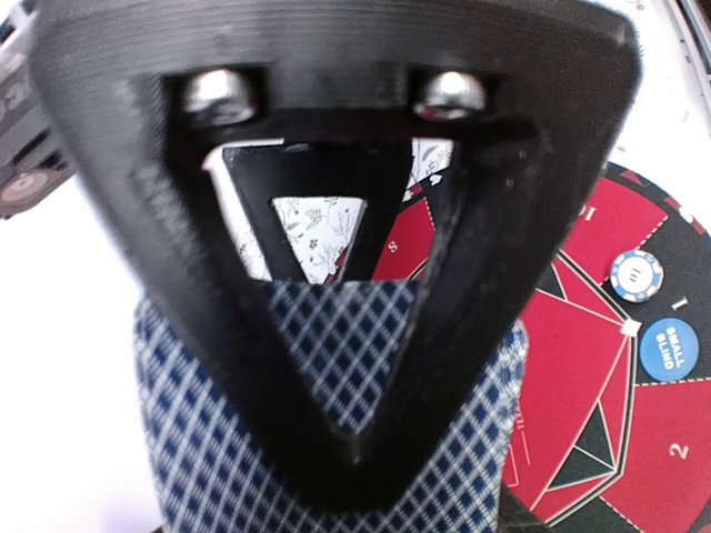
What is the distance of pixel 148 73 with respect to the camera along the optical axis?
31 mm

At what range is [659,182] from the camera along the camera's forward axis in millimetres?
251

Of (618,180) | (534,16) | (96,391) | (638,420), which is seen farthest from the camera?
(96,391)

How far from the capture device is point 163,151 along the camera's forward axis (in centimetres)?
3.7

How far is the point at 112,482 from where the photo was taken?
49.8 cm

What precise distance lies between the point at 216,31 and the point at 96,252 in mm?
619

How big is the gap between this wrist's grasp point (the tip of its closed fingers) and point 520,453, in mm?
238

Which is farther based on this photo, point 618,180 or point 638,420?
point 618,180

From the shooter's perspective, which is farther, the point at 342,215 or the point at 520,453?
the point at 342,215

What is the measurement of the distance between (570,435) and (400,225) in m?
0.287

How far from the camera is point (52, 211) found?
1.487ft

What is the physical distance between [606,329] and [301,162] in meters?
0.267

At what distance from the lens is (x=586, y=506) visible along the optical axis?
207 millimetres

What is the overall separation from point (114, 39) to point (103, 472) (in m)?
0.726

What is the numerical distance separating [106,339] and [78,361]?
6.2 cm

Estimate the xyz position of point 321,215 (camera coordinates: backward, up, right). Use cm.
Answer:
(-54.2, 6.6, -4.5)

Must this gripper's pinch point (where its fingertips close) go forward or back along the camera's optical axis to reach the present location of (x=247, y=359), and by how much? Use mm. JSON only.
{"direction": "back", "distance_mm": 46}

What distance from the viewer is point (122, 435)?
0.524 metres

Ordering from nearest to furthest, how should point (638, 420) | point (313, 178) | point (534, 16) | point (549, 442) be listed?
point (534, 16) < point (313, 178) < point (638, 420) < point (549, 442)

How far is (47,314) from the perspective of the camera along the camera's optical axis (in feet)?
1.466

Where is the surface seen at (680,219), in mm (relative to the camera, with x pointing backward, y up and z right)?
(-230, 35, 270)

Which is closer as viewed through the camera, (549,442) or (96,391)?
(549,442)

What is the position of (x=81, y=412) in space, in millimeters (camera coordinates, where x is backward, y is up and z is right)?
(-476, -246, -442)

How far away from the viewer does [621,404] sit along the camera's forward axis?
0.222m

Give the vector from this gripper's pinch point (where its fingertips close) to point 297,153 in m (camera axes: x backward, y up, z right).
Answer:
(-0.028, 0.088, -0.019)

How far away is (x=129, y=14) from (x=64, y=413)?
670mm

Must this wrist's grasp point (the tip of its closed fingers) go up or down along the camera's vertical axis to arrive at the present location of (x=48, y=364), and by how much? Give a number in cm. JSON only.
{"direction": "down", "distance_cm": 10.8}
